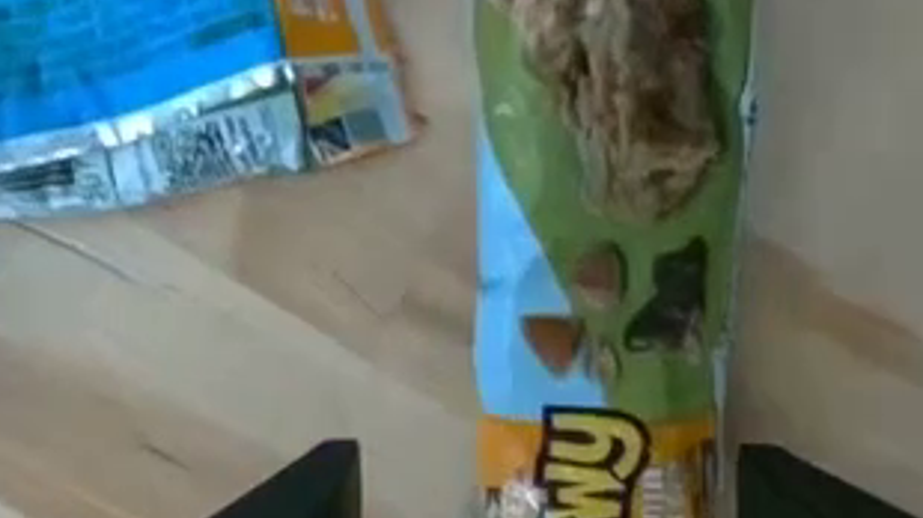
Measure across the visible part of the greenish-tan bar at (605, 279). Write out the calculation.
True size ≈ 3.2 cm
Edge pixels: (476, 275), (732, 283)
Apparent size = √((732 − 476)² + (283 − 275)²) = 256 px
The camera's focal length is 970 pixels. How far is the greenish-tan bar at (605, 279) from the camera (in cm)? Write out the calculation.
Distance from the camera = focal length × true size / apparent size = 970 × 3.2 / 256 = 12.1 cm
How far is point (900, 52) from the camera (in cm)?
12.6
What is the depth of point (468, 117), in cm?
13.1
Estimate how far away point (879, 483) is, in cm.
13.4
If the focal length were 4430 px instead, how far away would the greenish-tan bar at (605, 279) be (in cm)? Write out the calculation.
Distance from the camera = focal length × true size / apparent size = 4430 × 3.2 / 256 = 55.4 cm
